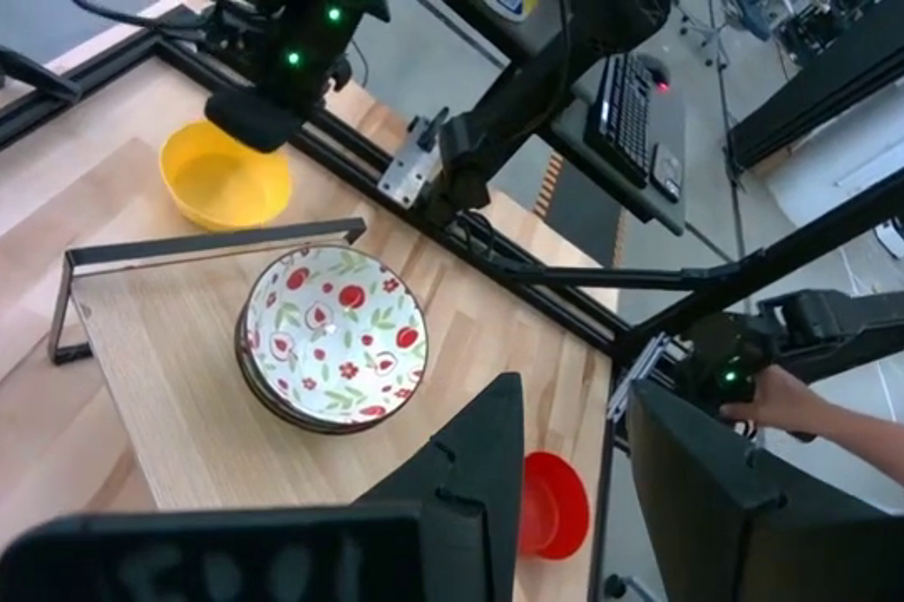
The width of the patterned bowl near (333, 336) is 117 mm.
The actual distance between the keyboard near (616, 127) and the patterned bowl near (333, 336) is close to 796 mm.
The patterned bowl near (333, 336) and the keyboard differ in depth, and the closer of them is the patterned bowl.
